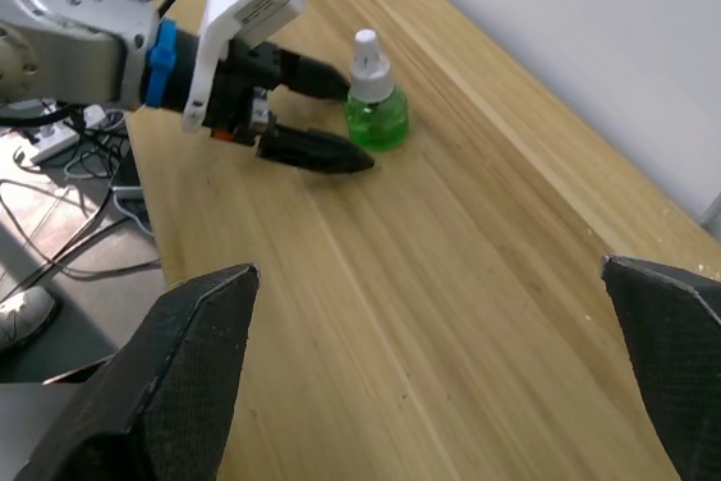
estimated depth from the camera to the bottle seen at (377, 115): 33.1cm
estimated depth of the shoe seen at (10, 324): 103.0cm
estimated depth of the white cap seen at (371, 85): 31.6cm
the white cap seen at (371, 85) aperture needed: 2.5cm
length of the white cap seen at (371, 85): 4.4cm
